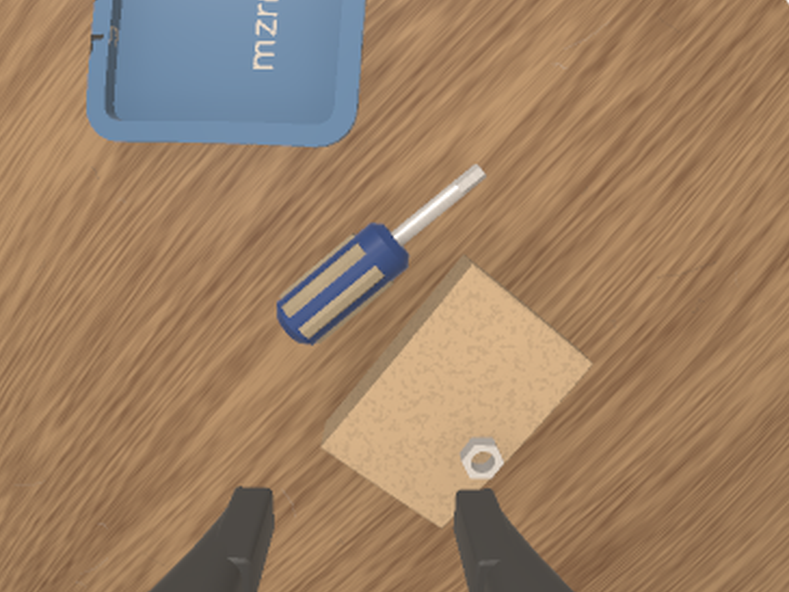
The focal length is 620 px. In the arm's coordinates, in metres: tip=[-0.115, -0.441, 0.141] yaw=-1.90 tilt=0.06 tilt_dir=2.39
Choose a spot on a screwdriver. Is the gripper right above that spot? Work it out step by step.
Screwdriver: pixel (359, 271)
Where the gripper would land: (373, 334)
Offset right in the image ~ -0.004 m
Offset up in the image ~ 0.027 m
Image right, in the arm's axes = (cos(yaw), sin(yaw)) = (cos(-1.90), sin(-1.90)) = (-0.323, -0.946)
Image up, in the arm's axes = (-sin(yaw), cos(yaw)) = (0.946, -0.323)
Move = offset right * image right + offset up * image up = -0.004 * (-0.323, -0.946) + 0.027 * (0.946, -0.323) = (0.027, -0.005) m
New position = tip + move = (-0.115, -0.441) + (0.027, -0.005) = (-0.088, -0.446) m
Length of the move = sqrt(0.027**2 + (-0.005)**2) = 0.027 m
Lined up (within 0.02 m)? 0.027 >= 0.02, so no
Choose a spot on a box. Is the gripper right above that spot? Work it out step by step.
Box: pixel (452, 392)
Where the gripper would land: (373, 334)
Offset right in the image ~ 0.028 m
Offset up in the image ~ -0.014 m
Image right, in the arm's axes = (cos(yaw), sin(yaw)) = (cos(-1.90), sin(-1.90)) = (-0.323, -0.946)
Image up, in the arm's axes = (-sin(yaw), cos(yaw)) = (0.946, -0.323)
Move = offset right * image right + offset up * image up = 0.028 * (-0.323, -0.946) + (-0.014) * (0.946, -0.323) = (-0.022, -0.022) m
New position = tip + move = (-0.115, -0.441) + (-0.022, -0.022) = (-0.137, -0.463) m
Length of the move = sqrt((-0.022)**2 + (-0.022)**2) = 0.031 m
Lined up (within 0.02 m)? 0.031 >= 0.02, so no
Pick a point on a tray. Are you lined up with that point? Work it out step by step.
Tray: pixel (232, 1)
Where the gripper would land: (373, 334)
Offset right in the image ~ -0.050 m
Offset up in the image ~ 0.120 m
Image right, in the arm's axes = (cos(yaw), sin(yaw)) = (cos(-1.90), sin(-1.90)) = (-0.323, -0.946)
Image up, in the arm's axes = (-sin(yaw), cos(yaw)) = (0.946, -0.323)
Move = offset right * image right + offset up * image up = -0.050 * (-0.323, -0.946) + 0.120 * (0.946, -0.323) = (0.130, 0.009) m
New position = tip + move = (-0.115, -0.441) + (0.130, 0.009) = (0.015, -0.432) m
Length of the move = sqrt(0.130**2 + 0.009**2) = 0.130 m
Lined up (within 0.02 m)? 0.130 >= 0.02, so no
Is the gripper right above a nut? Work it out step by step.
Nut: pixel (487, 465)
Where the gripper would land: (373, 334)
Offset right in the image ~ 0.041 m
Offset up in the image ~ -0.040 m
Image right, in the arm's axes = (cos(yaw), sin(yaw)) = (cos(-1.90), sin(-1.90)) = (-0.323, -0.946)
Image up, in the arm's axes = (-sin(yaw), cos(yaw)) = (0.946, -0.323)
Move = offset right * image right + offset up * image up = 0.041 * (-0.323, -0.946) + (-0.040) * (0.946, -0.323) = (-0.051, -0.026) m
New position = tip + move = (-0.115, -0.441) + (-0.051, -0.026) = (-0.166, -0.467) m
Length of the move = sqrt((-0.051)**2 + (-0.026)**2) = 0.057 m
Lined up (within 0.02 m)? 0.057 >= 0.02, so no
